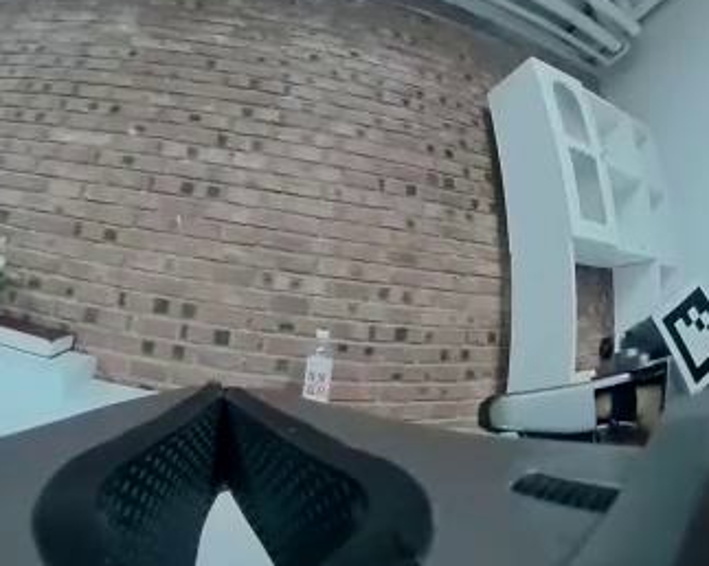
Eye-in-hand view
Input: Find the depth of the spot at (x=260, y=207).
Output: approximately 36.8 inches
Input: Report the depth value at the spot at (x=304, y=75).
Output: approximately 40.7 inches
Input: Estimate the extra distance from the camera to the spot at (x=275, y=84) compared with the spot at (x=121, y=152).
Output: approximately 8.8 inches
Input: Report the depth value at the spot at (x=411, y=365).
Output: approximately 43.6 inches
Input: What's the camera depth reading for the spot at (x=325, y=385)?
Output: approximately 33.3 inches
Input: distance camera the spot at (x=257, y=110)
Output: approximately 37.5 inches
